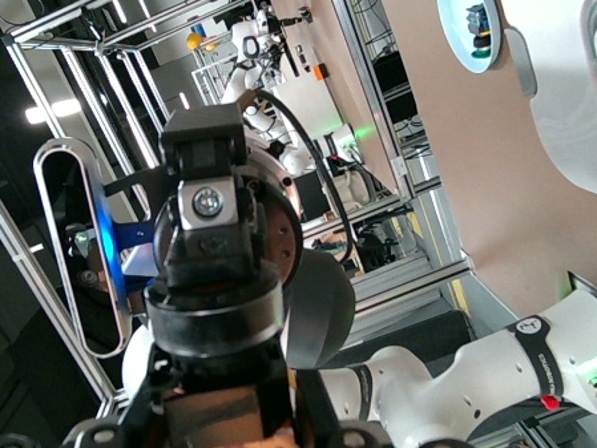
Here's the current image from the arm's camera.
Q: What depth does the camera see the spot at x=596, y=85 at?
A. 0.372 m
B. 0.193 m
A: A. 0.372 m
Q: What depth does the camera see the spot at x=549, y=192 at?
A. 0.225 m
B. 0.852 m
C. 0.438 m
A: B. 0.852 m
Q: What depth does the camera see the spot at x=305, y=406 at?
A. 0.297 m
B. 0.654 m
C. 0.135 m
D. 0.062 m
A: C. 0.135 m
Q: What depth does the camera see the spot at x=448, y=1 at?
A. 0.591 m
B. 0.859 m
C. 0.406 m
D. 0.279 m
A: B. 0.859 m
